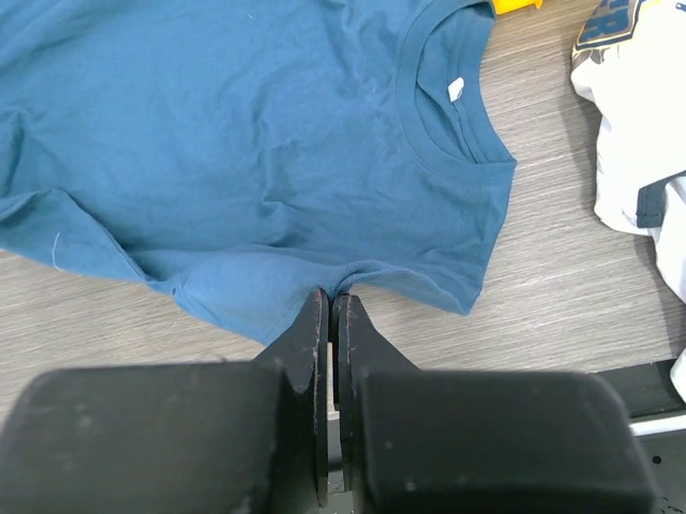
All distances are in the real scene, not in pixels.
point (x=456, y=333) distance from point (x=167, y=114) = 35.3 cm
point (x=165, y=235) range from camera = 41.0 cm
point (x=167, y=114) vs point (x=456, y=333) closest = Point (x=456, y=333)
